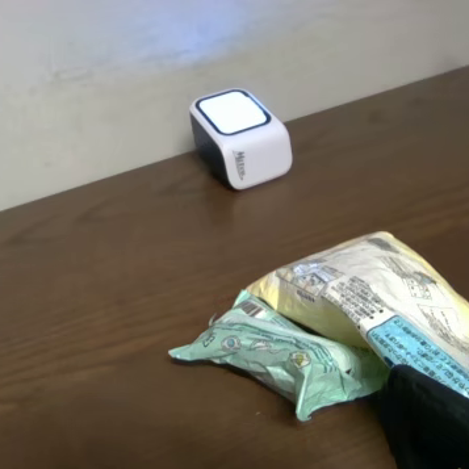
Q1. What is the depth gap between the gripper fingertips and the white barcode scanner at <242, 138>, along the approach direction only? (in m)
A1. 0.407 m

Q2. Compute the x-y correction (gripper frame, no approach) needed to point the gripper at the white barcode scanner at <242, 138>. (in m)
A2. right: 0.077 m / down: 0.039 m

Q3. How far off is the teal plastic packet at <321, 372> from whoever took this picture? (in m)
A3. 0.242 m

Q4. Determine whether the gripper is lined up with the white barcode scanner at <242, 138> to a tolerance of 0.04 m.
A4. no

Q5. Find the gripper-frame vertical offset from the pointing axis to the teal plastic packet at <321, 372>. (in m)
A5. down: 0.104 m

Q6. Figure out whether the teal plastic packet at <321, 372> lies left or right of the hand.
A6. right

